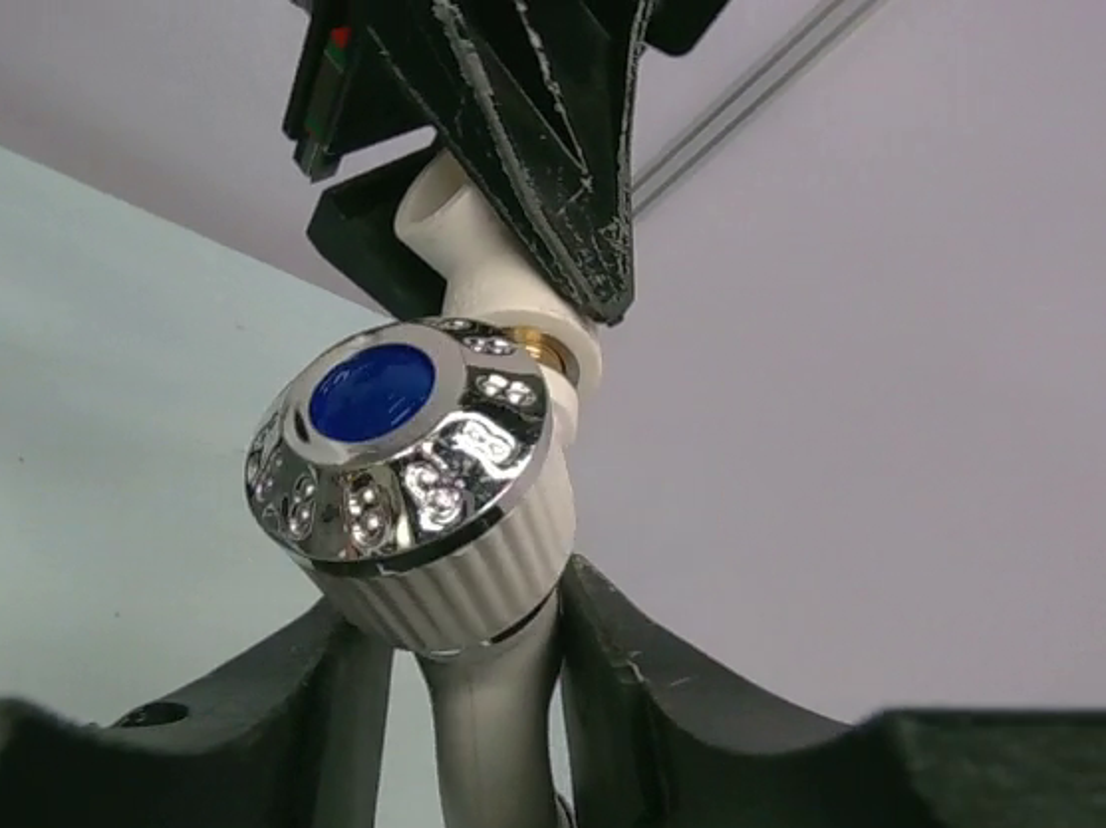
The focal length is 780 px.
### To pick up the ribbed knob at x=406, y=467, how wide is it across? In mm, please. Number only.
45

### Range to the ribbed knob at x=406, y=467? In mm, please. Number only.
91

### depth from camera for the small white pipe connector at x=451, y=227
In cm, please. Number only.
17.7

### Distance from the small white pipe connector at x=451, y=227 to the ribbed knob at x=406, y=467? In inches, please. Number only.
4.0

